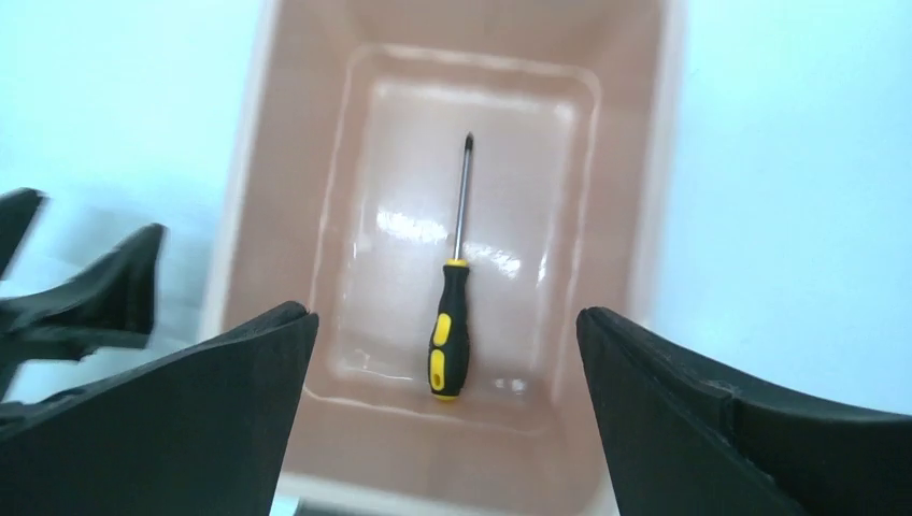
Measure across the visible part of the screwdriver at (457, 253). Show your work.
Real span ~ 18.7 cm
Edge pixels: (444, 400), (469, 134)
Span in pixels = sqrt((469 - 444)**2 + (400 - 134)**2) = 267 px
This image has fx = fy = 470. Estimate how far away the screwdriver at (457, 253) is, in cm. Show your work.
Depth = focal length * real span / span in pixels = 470 * 18.7 / 267 = 32.9 cm
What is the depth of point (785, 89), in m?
0.344
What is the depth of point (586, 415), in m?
0.278
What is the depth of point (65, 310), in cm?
24.8
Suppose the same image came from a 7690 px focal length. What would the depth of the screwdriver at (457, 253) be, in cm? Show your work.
Depth = focal length * real span / span in pixels = 7690 * 18.7 / 267 = 538.6 cm
